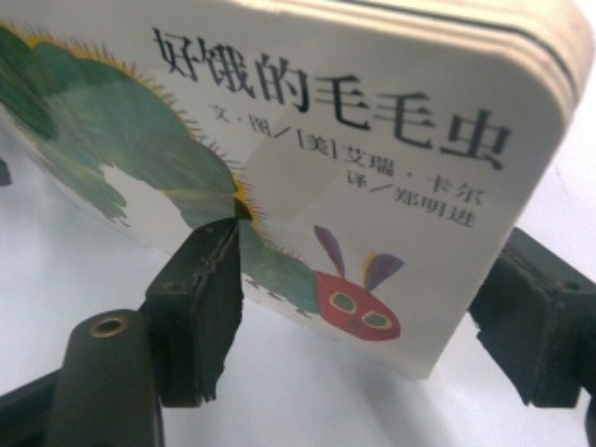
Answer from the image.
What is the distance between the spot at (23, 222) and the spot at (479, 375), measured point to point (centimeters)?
21.9 cm

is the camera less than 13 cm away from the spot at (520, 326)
yes

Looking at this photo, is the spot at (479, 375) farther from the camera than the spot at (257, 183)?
yes

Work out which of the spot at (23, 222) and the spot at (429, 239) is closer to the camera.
the spot at (429, 239)

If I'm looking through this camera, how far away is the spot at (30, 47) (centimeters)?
8.9 cm

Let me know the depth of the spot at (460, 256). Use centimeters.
6.4 cm

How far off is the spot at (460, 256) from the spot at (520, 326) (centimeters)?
2.3 cm

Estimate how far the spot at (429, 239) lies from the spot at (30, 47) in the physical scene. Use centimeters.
9.2 cm

